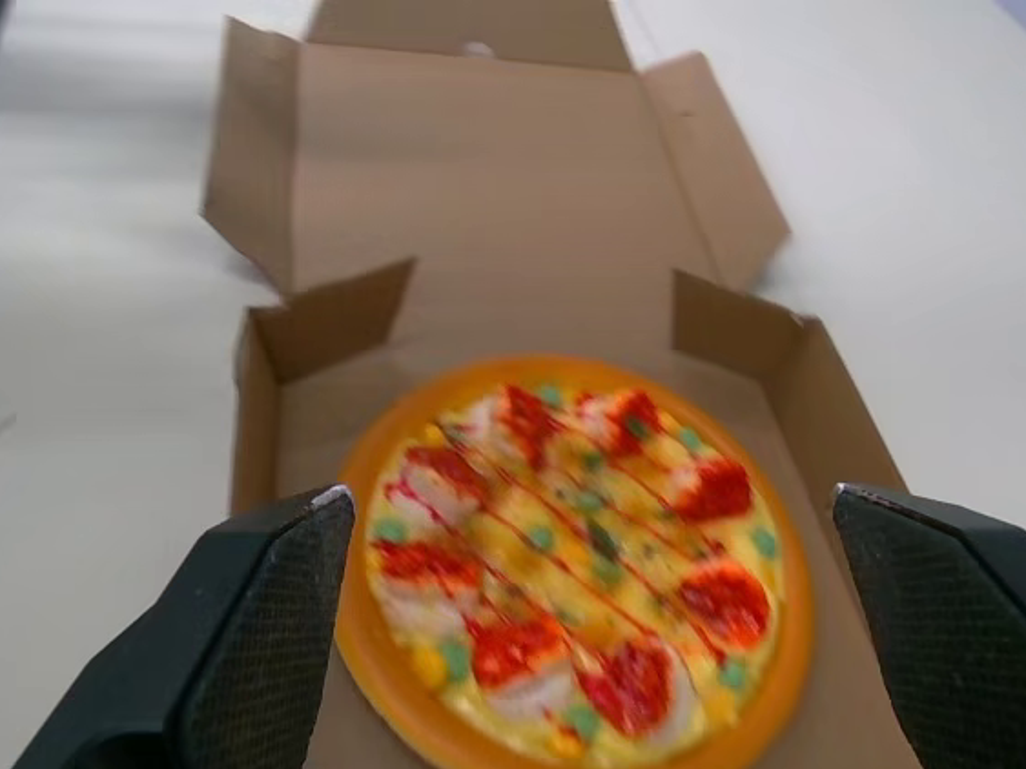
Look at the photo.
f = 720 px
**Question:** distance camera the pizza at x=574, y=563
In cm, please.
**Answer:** roughly 23.6 cm

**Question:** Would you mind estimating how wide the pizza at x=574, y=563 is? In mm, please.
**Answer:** roughly 138 mm

